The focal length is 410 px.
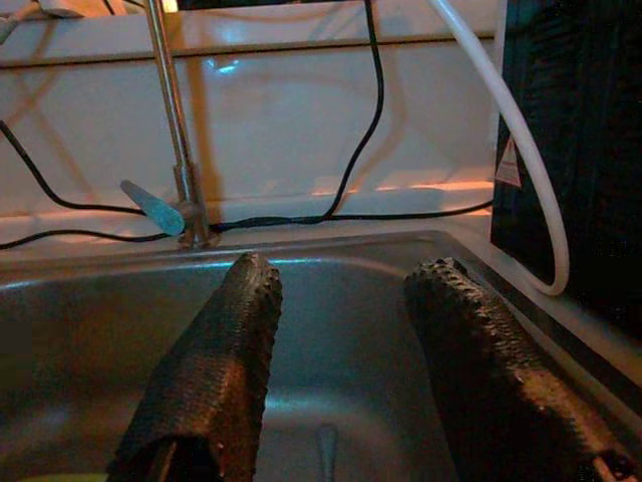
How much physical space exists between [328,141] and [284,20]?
13.0 cm

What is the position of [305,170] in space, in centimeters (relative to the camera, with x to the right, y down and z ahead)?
(-1.6, -7.7, 46.6)

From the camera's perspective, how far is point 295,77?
1.424 feet

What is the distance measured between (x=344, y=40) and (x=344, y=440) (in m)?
0.393

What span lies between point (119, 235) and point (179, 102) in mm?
176

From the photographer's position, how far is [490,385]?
0.217ft

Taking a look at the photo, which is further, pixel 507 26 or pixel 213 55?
pixel 213 55

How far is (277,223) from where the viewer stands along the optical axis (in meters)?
0.465

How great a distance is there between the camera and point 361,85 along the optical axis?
1.442ft

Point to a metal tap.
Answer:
(176,132)

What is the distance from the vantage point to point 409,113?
0.448m

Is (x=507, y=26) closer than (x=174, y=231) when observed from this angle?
Yes

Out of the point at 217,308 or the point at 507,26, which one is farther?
the point at 507,26

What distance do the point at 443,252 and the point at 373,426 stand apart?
0.579 ft

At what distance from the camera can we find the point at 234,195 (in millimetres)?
473

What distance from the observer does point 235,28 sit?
0.391m

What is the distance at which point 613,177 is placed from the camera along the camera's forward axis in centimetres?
21.5

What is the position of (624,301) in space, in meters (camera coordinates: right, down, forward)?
(0.166, 0.036, 0.215)
